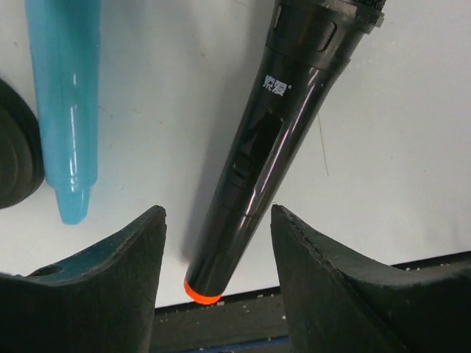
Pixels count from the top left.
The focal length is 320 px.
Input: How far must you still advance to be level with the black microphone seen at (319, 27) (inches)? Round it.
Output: To be level with the black microphone seen at (319, 27), the gripper must still advance 2in.
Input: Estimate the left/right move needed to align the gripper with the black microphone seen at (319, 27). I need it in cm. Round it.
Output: The TCP must translate sideways to align with the black microphone seen at (319, 27), by 4cm right.
